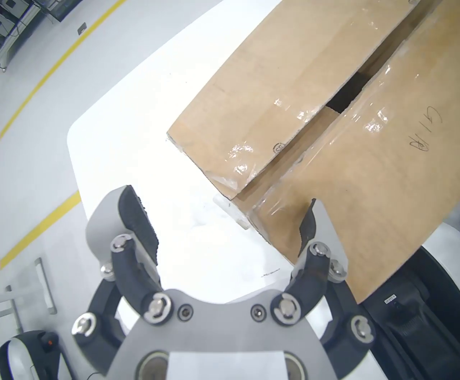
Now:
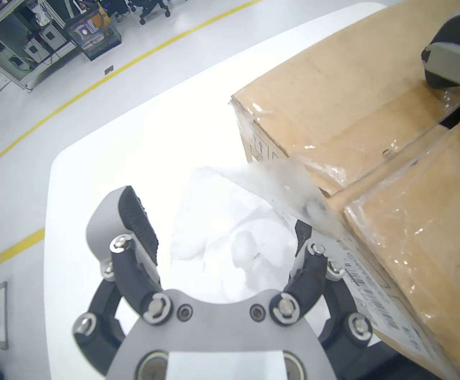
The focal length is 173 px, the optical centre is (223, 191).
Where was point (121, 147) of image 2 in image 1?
[131, 112]
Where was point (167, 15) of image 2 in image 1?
out of view
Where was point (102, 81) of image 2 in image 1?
[78, 42]
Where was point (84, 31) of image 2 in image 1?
out of view
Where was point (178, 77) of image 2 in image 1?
[160, 24]
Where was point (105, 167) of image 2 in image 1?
[121, 134]
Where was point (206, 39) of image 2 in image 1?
out of view
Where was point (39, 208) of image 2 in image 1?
[52, 187]
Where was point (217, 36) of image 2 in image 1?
out of view
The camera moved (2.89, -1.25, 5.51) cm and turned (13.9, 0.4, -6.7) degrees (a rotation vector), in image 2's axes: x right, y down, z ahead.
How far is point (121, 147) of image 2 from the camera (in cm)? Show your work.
Same point in image 1: (131, 112)
Lens distortion: small
With the camera's turn undone = (131, 112) rotated by (-13.9, -0.4, 6.7) degrees = (144, 149)
Parallax in x = 144 - 121 = 23 px
Pixels from centre = 144 - 223 = -79 px
Depth = (focal length · move right - pixels from centre · move ahead) / parallax = (173 · 2.89 - (-79) · 5.51) / 23 = (499.97 - (-435.29)) / 23 = 935.26 / 23 = 40.7 cm
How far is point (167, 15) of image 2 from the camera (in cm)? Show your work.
Same point in image 1: out of view, so can't triangulate
Depth ≈ 187.5 cm
